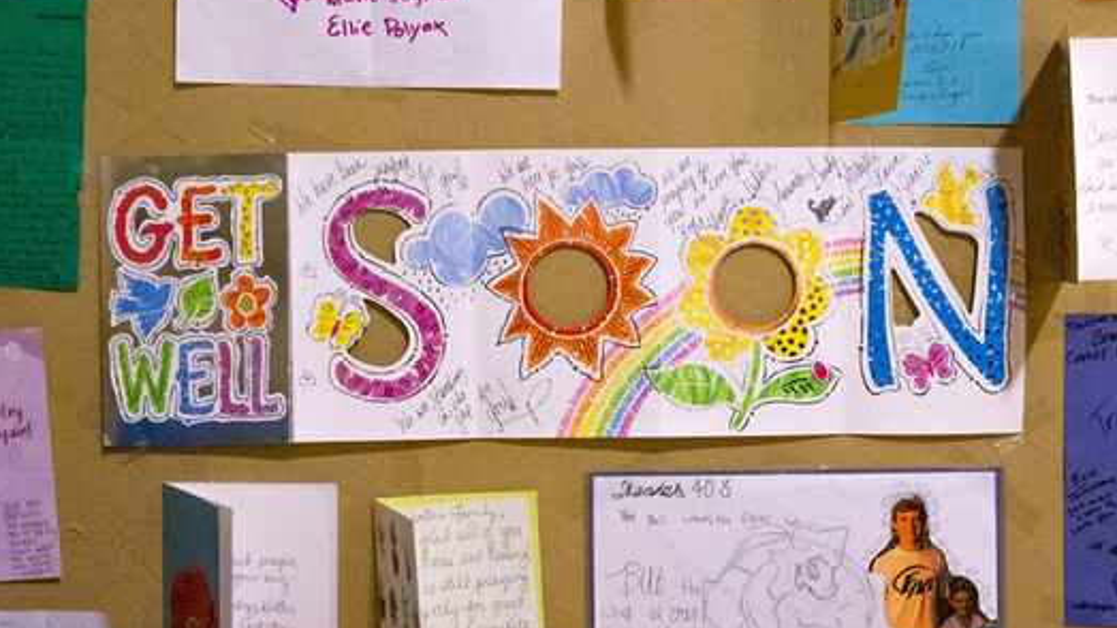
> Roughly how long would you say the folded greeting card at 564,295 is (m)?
around 0.645 m
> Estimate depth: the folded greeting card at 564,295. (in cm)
around 151.8 cm
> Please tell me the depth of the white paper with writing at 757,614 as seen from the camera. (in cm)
around 152.8 cm
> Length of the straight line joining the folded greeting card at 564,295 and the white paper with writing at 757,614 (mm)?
around 266 mm
